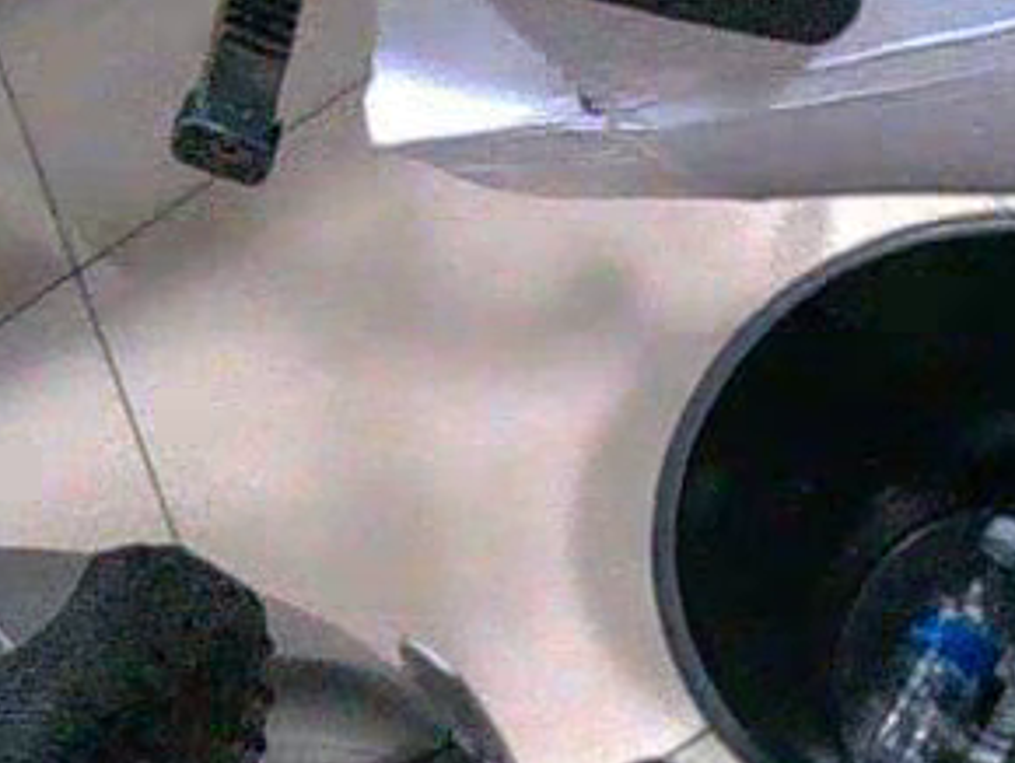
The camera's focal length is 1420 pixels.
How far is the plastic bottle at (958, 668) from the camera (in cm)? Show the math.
True span ~ 4.1 cm
Edge pixels: (907, 641), (987, 683)
Span in pixels = sqrt((987 - 907)**2 + (683 - 641)**2) = 90 px
Depth = focal length * true span / span in pixels = 1420 * 4.1 / 90 = 64.7 cm
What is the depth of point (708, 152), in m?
0.279
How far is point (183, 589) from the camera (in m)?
0.094
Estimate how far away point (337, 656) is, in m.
0.409
